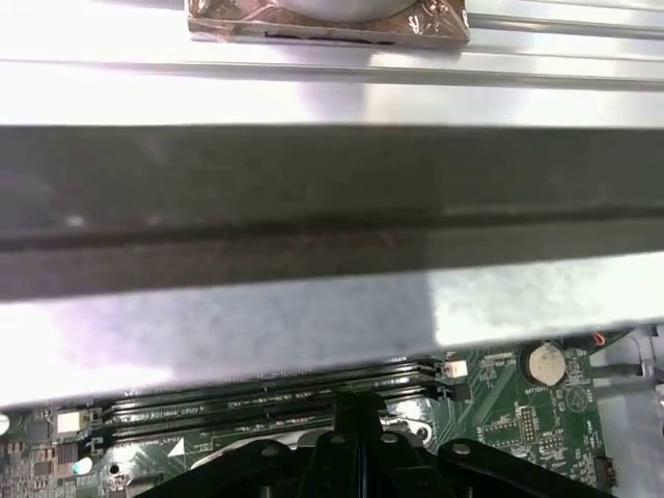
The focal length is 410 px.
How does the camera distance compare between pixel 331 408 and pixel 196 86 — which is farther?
pixel 196 86

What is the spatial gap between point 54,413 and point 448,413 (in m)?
0.163

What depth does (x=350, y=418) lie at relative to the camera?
0.125 meters

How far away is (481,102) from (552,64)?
6.2 centimetres

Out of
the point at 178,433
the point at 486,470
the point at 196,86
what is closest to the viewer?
the point at 486,470

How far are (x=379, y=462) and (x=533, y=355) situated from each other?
0.130m

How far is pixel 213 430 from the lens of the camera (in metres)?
0.165

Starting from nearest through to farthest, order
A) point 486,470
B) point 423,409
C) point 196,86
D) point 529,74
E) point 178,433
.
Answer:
point 486,470
point 178,433
point 423,409
point 196,86
point 529,74

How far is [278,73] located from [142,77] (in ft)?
0.226

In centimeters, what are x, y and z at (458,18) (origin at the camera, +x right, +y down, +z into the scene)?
(7.5, -13.7, 23.7)

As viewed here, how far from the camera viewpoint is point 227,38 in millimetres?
216

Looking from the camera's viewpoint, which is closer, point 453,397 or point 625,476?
point 453,397

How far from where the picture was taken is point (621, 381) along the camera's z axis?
22.7cm

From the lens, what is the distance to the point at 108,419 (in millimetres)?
153

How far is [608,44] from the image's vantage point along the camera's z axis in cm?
27.4

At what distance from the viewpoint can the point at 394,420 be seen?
0.582 feet

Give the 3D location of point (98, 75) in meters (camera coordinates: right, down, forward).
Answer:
(-0.114, -0.088, 0.200)

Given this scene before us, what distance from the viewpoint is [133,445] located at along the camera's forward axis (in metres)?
0.158

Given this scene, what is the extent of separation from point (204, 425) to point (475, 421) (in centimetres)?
12.1

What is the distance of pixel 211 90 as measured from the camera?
0.211 metres

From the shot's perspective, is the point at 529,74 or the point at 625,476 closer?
the point at 625,476

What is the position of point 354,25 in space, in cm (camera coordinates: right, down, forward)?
(1.4, -12.5, 22.5)

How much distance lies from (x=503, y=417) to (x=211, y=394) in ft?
0.441
